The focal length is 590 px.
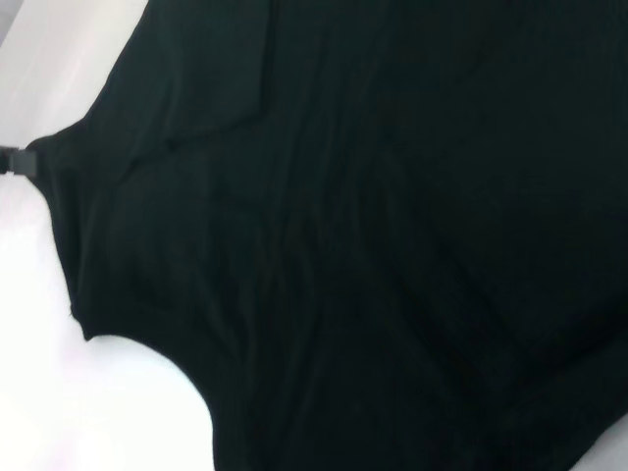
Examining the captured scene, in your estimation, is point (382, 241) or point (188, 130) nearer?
point (382, 241)

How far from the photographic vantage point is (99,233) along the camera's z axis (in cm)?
43.2

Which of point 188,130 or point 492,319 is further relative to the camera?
point 188,130

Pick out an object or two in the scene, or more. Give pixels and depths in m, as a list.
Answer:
- shirt (373,246): 0.273 m

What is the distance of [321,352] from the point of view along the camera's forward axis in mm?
273

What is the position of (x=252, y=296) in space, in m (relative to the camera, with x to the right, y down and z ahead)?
(-0.035, 0.032, 0.313)

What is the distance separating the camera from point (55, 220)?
0.48m

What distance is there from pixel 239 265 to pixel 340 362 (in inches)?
3.61

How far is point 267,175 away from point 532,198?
0.15 metres

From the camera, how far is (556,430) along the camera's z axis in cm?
20.3

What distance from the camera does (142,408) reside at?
0.34 metres

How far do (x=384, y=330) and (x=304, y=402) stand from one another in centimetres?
5.1

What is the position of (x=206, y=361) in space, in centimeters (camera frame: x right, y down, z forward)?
(-6.1, 6.7, 31.9)

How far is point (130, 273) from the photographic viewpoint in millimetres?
391

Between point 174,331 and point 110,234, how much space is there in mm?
115

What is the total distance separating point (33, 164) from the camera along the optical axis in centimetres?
52.9

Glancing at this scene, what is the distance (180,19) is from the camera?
44.9cm

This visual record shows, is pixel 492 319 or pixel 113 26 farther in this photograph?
pixel 113 26
